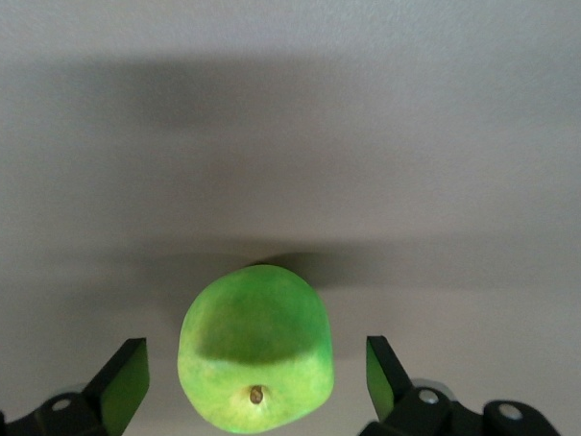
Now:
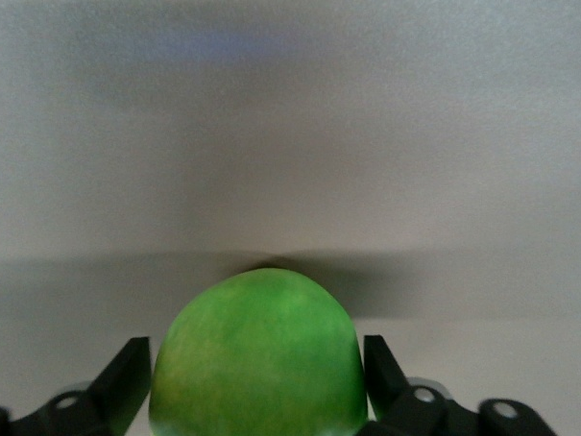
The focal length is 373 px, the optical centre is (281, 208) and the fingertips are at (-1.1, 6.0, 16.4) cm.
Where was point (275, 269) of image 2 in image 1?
[269, 264]
